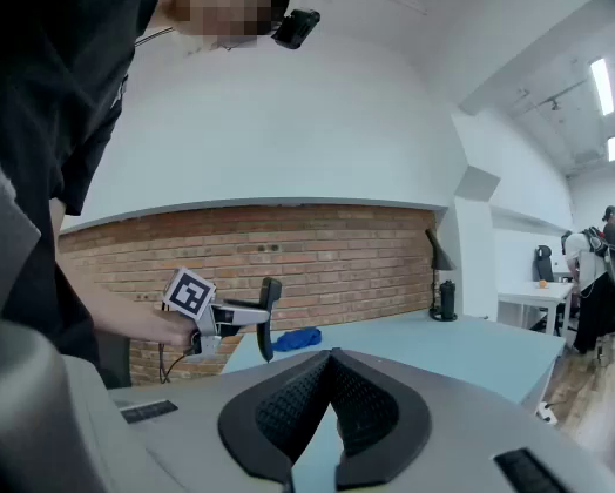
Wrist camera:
The surface at (359, 215) sits 992 mm from the camera.
The surface at (359, 215) and the surface at (304, 394) sit about 1000 mm from each other.
The surface at (310, 291) is at a depth of 921 mm.
A straight line from the surface at (298, 346) to the surface at (340, 189) would be 743 mm long.
Of the surface at (298, 346) and the surface at (304, 394), the more remote from the camera is the surface at (298, 346).
The distance from the camera to the surface at (340, 189) comes out to 856 mm.
In the comparison between the surface at (333, 126) and the surface at (312, 363), the closer to the camera is the surface at (312, 363).
